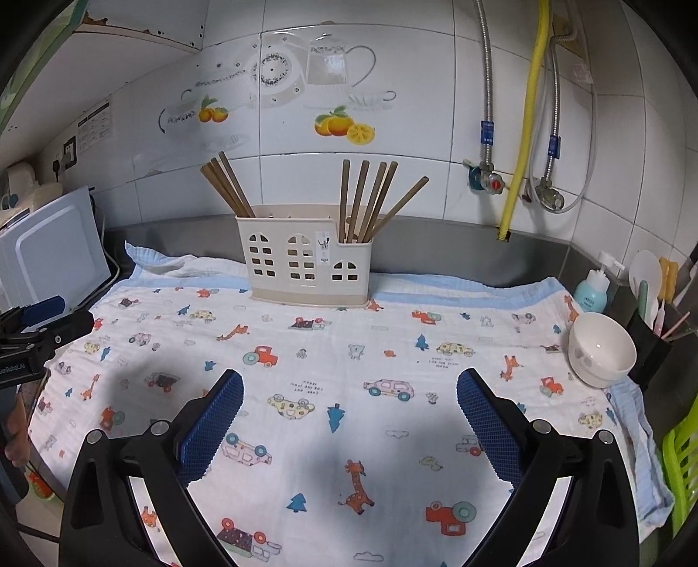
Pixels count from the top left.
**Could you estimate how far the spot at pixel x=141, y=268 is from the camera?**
19 in

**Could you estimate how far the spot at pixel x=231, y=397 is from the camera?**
4 in

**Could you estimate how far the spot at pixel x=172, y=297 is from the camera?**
17 in

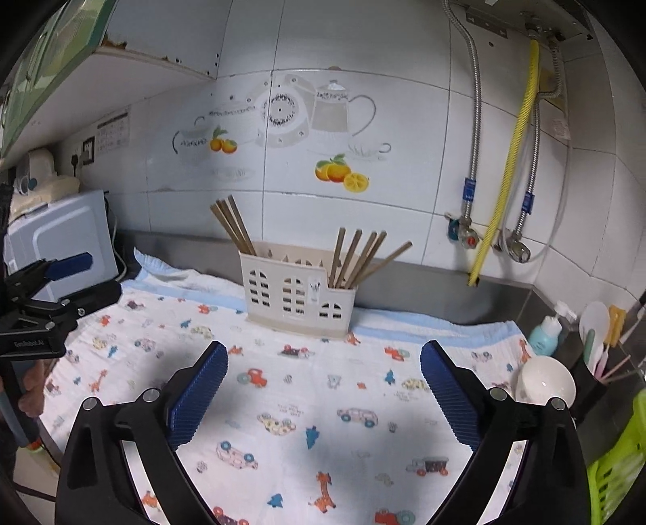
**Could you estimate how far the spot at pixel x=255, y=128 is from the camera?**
16 in

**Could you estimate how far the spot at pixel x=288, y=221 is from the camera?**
19 in

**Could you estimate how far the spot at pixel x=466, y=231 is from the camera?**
15 in

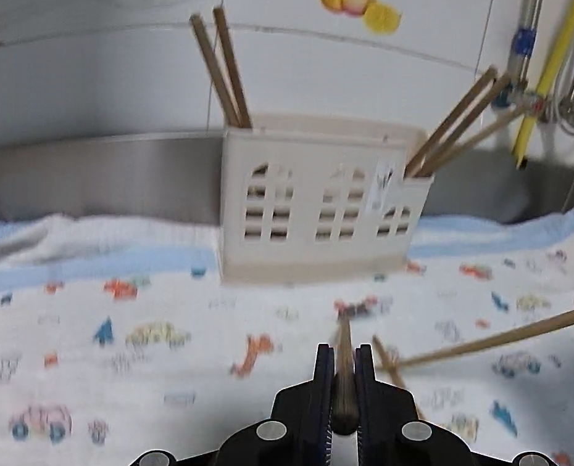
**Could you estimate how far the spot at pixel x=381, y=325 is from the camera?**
12 in

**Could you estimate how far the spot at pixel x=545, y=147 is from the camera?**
21 in

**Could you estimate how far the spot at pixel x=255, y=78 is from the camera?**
15 in

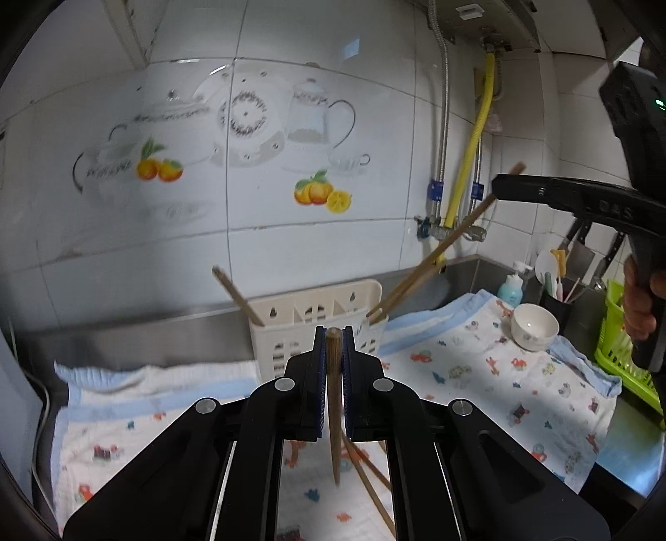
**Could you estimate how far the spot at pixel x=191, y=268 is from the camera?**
13 in

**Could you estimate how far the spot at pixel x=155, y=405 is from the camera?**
11 in

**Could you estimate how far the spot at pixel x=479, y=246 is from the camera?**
26 in

